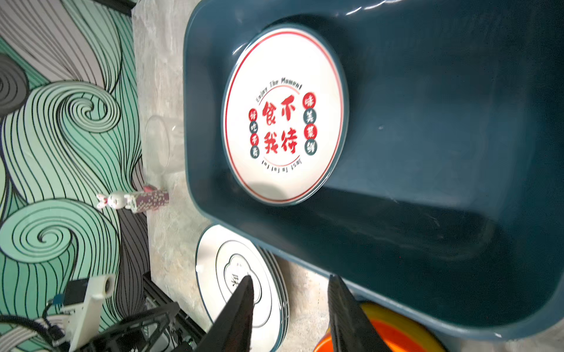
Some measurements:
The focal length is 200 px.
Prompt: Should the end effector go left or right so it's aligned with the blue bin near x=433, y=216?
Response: right

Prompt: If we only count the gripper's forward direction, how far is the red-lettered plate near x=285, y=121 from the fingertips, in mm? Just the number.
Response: 179

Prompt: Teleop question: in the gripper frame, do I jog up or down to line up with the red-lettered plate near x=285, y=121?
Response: up

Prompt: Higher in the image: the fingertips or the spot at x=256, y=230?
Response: the spot at x=256, y=230

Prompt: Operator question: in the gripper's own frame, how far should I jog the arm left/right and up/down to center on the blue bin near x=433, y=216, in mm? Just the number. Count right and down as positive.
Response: [130, 25]

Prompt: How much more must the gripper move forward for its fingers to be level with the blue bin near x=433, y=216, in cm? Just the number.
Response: 7.9

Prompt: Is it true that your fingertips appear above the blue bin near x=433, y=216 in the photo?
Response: no

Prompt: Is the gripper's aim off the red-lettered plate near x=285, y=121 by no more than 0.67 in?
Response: no

